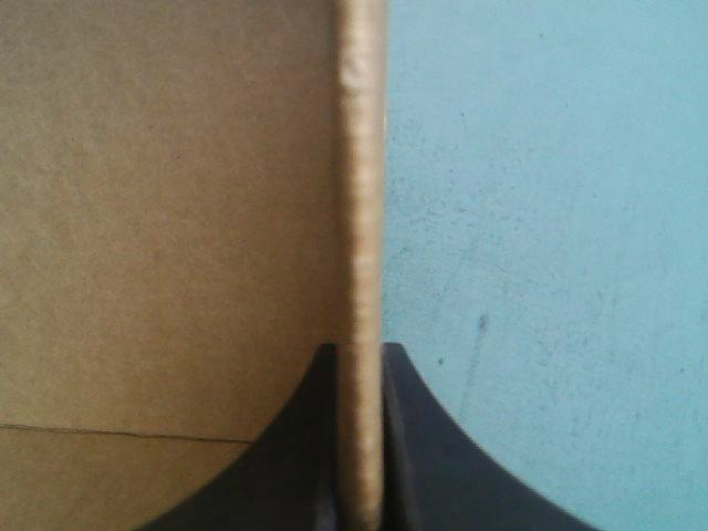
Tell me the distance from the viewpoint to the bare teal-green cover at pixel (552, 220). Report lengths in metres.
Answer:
0.375 meters
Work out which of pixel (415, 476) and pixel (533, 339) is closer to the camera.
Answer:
pixel (415, 476)
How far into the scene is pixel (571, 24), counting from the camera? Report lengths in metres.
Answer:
0.406 meters
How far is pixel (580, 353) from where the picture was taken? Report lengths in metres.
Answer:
0.357 meters
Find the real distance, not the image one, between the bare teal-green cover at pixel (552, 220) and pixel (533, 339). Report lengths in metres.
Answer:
0.082 meters
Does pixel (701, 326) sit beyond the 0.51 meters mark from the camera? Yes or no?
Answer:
no
